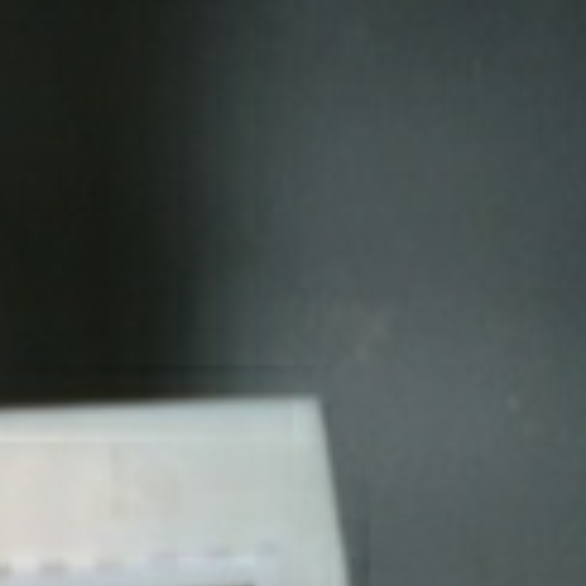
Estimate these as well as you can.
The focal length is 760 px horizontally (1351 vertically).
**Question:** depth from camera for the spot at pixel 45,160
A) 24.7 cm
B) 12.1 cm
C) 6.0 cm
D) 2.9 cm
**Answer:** B) 12.1 cm

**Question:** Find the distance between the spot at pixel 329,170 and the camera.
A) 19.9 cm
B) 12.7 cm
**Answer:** B) 12.7 cm

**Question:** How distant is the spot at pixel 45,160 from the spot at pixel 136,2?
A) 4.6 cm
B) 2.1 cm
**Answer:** B) 2.1 cm

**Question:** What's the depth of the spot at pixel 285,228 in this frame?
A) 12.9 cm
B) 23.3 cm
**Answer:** A) 12.9 cm

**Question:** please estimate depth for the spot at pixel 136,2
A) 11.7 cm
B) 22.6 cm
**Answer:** A) 11.7 cm

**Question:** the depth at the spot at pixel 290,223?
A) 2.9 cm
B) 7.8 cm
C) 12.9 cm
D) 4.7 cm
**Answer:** C) 12.9 cm

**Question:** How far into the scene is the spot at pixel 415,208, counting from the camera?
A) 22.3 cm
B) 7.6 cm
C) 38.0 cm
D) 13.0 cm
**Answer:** D) 13.0 cm

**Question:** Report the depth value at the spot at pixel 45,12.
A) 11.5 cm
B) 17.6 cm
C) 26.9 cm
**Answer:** A) 11.5 cm

